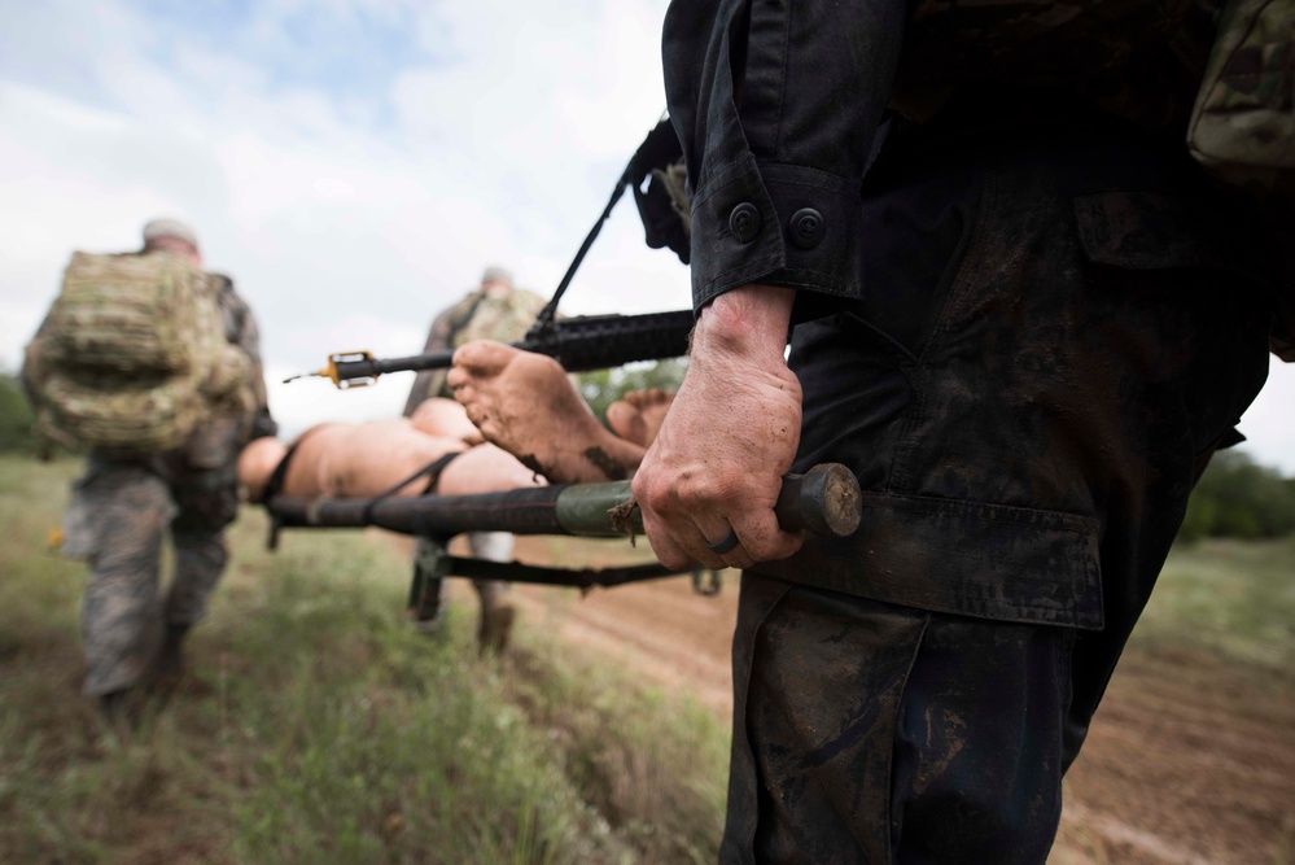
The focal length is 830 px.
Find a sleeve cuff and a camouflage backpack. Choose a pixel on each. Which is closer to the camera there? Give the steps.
Sleeve cuff: pixel (777, 232), depth ≈ 66.1 cm
Camouflage backpack: pixel (131, 354), depth ≈ 190.8 cm
Comparison: 66.1 < 190.8
Closer: sleeve cuff
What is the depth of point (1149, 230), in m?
0.670
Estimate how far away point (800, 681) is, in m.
0.719
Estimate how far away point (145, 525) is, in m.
2.217
